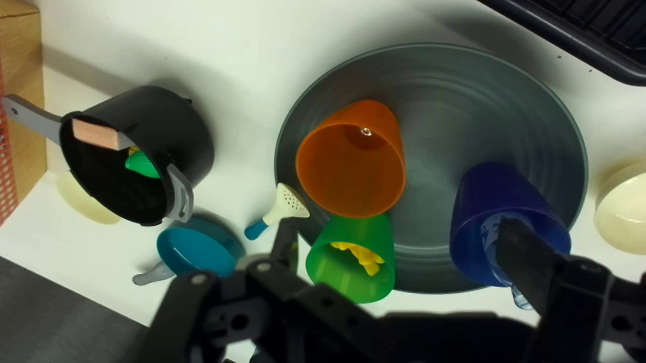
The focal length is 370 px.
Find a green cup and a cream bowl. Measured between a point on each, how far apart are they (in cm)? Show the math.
Green cup: pixel (348, 262), depth ≈ 36.1 cm
Cream bowl: pixel (626, 212), depth ≈ 29.1 cm
Gap in the image plane ≈ 22.0 cm
Depth gap = 36.1 − 29.1 = 7.0 cm
Distance = √(gap in the image plane² + depth gap²) = √(22.0² + 7.0²) = 23.1 cm
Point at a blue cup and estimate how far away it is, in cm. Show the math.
Pixel: (497, 201)
Edges: (450, 251), (543, 196)
Size in the image = √((543 − 450)² + (251 − 196)²) = 108 px
Real size ≈ 7.5 cm
Distance = focal length × real size / size in the image = 370 × 7.5 / 108 = 25.7 cm
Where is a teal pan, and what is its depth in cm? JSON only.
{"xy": [199, 247], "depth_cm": 49.1}
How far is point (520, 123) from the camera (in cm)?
28.0
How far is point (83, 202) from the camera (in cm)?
44.2
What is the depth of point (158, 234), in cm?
47.2
